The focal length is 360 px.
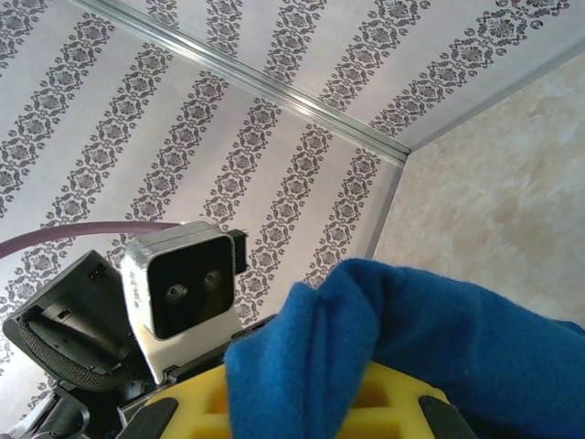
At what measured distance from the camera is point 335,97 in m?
0.792

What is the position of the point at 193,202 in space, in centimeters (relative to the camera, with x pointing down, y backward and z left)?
(-4.5, -77.6, 21.5)

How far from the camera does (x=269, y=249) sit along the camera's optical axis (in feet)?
2.626

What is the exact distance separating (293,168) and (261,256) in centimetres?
21.5

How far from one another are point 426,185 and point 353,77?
0.840 feet

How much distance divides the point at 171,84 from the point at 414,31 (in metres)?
0.518

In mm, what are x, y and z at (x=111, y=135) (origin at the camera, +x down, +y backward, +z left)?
(-185, -753, 383)

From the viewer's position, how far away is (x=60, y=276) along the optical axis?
0.685ft

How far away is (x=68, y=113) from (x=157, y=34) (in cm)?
25.7

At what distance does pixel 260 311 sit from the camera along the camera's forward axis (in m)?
0.780

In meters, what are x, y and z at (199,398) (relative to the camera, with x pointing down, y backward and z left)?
(0.031, -0.064, 0.017)

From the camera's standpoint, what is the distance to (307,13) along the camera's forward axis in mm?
600

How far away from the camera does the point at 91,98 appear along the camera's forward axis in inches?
29.61

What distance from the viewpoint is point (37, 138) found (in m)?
0.720

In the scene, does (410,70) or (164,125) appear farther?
(164,125)

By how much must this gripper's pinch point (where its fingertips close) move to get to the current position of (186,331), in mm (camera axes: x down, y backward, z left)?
(15, -74, 50)

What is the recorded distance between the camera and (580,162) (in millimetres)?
359

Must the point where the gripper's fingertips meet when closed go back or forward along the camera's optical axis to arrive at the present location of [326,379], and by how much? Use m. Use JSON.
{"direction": "back", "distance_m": 0.024}

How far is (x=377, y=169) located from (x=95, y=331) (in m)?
0.771

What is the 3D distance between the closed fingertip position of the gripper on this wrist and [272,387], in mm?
28

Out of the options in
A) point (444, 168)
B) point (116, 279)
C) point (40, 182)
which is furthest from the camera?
point (40, 182)

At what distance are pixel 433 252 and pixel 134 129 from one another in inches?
25.34

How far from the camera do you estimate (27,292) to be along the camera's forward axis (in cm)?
68.8

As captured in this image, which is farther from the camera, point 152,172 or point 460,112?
point 152,172

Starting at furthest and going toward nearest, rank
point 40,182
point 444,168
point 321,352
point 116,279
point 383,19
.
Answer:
point 40,182
point 444,168
point 383,19
point 116,279
point 321,352

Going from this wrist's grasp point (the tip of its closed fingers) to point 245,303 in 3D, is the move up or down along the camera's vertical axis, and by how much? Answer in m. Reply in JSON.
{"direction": "down", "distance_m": 0.137}

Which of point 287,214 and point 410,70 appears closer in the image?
point 410,70
